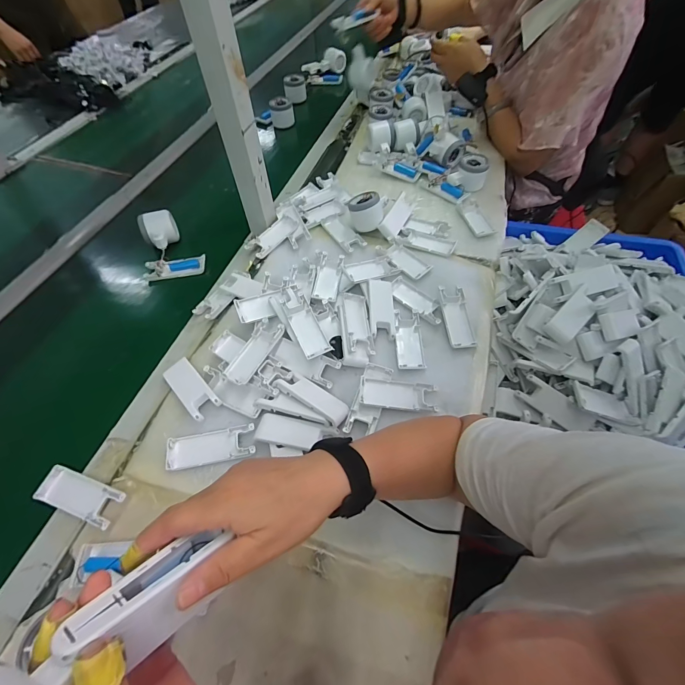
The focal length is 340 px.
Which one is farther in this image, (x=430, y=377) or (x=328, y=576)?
(x=430, y=377)

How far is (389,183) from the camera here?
723 mm

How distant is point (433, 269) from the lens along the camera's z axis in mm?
574

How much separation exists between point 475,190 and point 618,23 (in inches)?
11.75

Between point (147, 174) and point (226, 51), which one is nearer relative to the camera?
point (226, 51)

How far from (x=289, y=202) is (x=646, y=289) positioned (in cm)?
62.7

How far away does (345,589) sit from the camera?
359mm

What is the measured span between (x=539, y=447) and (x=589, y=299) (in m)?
0.338

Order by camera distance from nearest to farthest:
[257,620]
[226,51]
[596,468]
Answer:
[596,468] → [257,620] → [226,51]

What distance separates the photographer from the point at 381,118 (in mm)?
774

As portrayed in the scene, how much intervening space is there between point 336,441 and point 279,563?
0.176 m

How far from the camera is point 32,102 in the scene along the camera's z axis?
94.1 cm

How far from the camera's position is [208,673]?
32.0 centimetres

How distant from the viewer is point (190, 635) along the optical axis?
33.1 centimetres

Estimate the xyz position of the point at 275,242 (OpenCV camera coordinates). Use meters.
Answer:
(-0.122, -0.181, 0.621)

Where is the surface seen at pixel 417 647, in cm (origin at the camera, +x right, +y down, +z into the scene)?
(7.2, 29.5, 33.2)

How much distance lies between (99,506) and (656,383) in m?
0.716

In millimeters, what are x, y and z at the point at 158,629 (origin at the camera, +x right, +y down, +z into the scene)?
(-112, 174, 209)

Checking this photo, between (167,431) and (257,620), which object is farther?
(167,431)

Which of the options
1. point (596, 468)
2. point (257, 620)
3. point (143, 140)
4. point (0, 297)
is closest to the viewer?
point (596, 468)

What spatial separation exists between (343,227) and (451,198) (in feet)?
0.745

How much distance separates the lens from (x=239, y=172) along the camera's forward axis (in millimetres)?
548

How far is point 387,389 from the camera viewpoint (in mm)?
465
